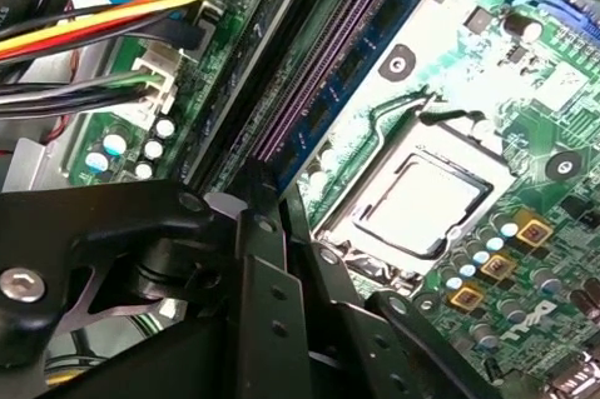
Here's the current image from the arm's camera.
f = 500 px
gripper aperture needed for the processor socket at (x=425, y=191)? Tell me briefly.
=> Maybe 5.5 cm.
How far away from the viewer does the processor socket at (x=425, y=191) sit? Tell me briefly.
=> Looks like 17.6 cm.
